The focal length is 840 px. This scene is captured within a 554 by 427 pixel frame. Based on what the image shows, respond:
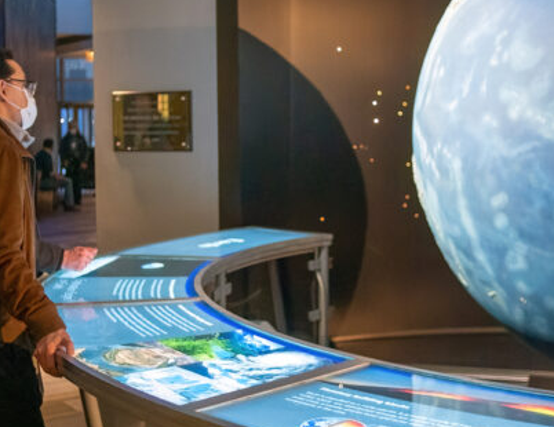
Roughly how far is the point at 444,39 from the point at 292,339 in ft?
3.67

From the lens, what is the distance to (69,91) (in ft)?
83.9

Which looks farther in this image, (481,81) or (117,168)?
(117,168)

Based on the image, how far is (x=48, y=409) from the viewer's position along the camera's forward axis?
181 inches

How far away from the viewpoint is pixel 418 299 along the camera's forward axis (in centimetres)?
614

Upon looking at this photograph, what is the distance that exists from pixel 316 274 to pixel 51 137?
12920mm

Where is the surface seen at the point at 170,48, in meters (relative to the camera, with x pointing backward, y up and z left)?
(-5.75, 1.14, 0.74)

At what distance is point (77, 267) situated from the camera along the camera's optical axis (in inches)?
123

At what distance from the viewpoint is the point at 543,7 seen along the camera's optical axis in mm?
2448

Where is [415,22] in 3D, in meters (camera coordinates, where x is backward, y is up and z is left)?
(-5.95, 1.34, -0.97)

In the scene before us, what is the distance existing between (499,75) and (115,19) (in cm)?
390

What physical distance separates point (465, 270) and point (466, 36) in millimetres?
771

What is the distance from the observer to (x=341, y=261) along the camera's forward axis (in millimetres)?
6027

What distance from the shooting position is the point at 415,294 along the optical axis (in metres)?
6.14

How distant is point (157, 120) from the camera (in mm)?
5817

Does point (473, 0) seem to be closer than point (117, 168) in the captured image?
Yes

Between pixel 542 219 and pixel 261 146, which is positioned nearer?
pixel 542 219

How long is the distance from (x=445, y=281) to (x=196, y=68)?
2330 mm

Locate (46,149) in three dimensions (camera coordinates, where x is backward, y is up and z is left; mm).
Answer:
(-14846, 1140, 4121)

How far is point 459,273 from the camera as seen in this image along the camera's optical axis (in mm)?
2957

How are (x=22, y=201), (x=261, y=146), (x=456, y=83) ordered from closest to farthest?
1. (x=22, y=201)
2. (x=456, y=83)
3. (x=261, y=146)

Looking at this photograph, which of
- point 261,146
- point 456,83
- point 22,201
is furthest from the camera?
point 261,146

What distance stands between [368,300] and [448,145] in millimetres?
3491
